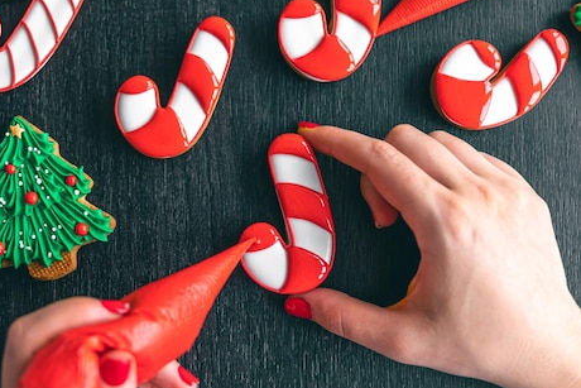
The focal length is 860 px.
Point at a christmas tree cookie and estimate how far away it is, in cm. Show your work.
Location: (37, 207)
Edge pixels: (23, 118), (47, 279)
Size in the image = sqrt((47 - 23)**2 + (279 - 118)**2) = 163 px
Physical size ~ 8.2 cm
Depth = focal length * physical size / size in the image = 860 * 8.2 / 163 = 43.3 cm
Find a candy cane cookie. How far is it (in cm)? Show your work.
Location: (297, 221)
Edge pixels: (288, 292), (299, 137)
Size in the image = sqrt((299 - 288)**2 + (292 - 137)**2) = 155 px
Physical size ~ 7.8 cm
Depth = focal length * physical size / size in the image = 860 * 7.8 / 155 = 43.3 cm
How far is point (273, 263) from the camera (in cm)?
43.3
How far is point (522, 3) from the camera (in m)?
0.458
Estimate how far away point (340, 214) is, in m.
0.442
